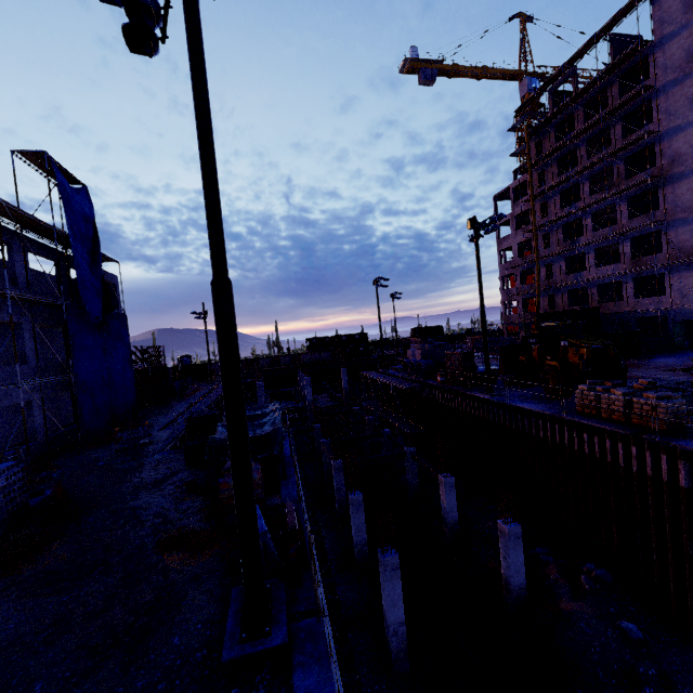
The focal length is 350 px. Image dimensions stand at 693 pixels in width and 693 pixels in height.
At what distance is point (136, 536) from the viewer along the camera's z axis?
915 cm

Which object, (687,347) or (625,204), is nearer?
(687,347)

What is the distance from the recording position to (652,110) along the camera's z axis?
34906 mm

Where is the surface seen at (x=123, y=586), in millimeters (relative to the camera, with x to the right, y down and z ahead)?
(-4671, 5035, 7273)

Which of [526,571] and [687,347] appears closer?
[526,571]

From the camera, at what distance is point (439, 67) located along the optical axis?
186 feet

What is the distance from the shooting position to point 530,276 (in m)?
78.4

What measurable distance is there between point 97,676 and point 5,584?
4559mm

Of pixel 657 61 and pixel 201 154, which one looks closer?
pixel 201 154

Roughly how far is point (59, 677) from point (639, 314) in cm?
4576

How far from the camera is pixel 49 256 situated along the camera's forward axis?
20.5 m

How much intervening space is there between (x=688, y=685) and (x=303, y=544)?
40.2 feet

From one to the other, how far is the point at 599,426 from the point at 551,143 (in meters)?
43.1

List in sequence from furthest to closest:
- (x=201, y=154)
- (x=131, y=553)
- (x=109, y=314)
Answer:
(x=109, y=314) → (x=131, y=553) → (x=201, y=154)

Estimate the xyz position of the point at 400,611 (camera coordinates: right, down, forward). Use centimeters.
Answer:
(190, 941, 1231)

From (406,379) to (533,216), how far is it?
28389 millimetres

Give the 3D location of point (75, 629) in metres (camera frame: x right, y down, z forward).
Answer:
(-4.83, 5.04, 6.16)

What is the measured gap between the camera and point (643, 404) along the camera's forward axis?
1322 cm

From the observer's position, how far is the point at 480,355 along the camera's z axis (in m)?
50.6

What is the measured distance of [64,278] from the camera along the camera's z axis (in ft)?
71.7

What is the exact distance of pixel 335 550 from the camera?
19234mm

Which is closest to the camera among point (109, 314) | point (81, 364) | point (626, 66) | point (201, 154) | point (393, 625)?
point (201, 154)

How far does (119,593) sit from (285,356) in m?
61.2
